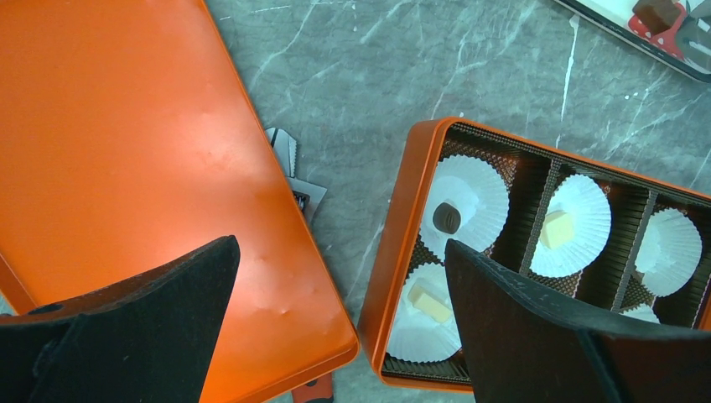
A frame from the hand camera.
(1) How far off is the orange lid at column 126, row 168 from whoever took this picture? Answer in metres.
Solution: 0.252 m.
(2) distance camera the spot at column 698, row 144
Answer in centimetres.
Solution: 36.9 cm.
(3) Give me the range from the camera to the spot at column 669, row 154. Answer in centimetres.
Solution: 36.3 cm.
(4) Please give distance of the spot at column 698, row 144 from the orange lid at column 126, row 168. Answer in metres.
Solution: 0.530 m.
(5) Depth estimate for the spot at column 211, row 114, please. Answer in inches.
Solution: 10.1 in.
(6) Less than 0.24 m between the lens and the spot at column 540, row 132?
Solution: No.
